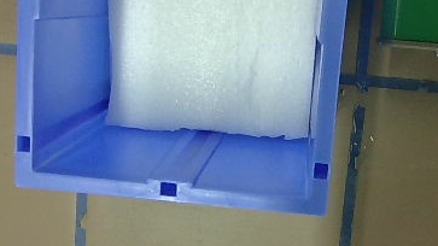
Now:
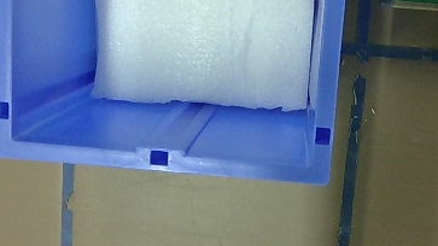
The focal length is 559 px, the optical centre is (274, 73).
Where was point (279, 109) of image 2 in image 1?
[281, 137]
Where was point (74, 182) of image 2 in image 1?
[87, 202]
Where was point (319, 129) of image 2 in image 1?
[317, 164]
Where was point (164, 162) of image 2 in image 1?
[173, 193]
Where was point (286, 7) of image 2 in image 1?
[289, 42]
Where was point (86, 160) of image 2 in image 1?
[101, 191]
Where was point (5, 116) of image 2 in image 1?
[26, 149]
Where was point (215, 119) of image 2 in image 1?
[221, 147]
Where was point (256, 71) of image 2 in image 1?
[260, 102]
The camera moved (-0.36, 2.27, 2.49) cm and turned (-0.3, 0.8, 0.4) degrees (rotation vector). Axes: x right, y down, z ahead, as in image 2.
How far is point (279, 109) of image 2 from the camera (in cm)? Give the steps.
In image 1: (281, 137)
Lens distortion: small
With the camera's turn undone = (281, 137) rotated by (0.3, -0.8, -0.4) degrees = (274, 134)
Parallax in y = 134 − 109 = 25 px
Pixels from centre = 134 − 73 = 61 px
Depth = (focal length × move down − pixels from centre × move ahead) ÷ parallax = (559 × 2.27 − 61 × 2.49) ÷ 25 = (1268.93 − 151.89) ÷ 25 = 1117.04 ÷ 25 = 44.7 cm
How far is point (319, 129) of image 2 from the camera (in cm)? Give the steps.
In image 1: (317, 164)
Lens distortion: small
With the camera's turn undone = (317, 164) rotated by (0.3, -0.8, -0.4) degrees = (310, 161)
Parallax in y = 161 − 129 = 32 px
Pixels from centre = 161 − 73 = 88 px
Depth = (focal length × move down − pixels from centre × move ahead) ÷ parallax = (559 × 2.27 − 88 × 2.49) ÷ 32 = (1268.93 − 219.12) ÷ 32 = 1049.81 ÷ 32 = 32.8 cm
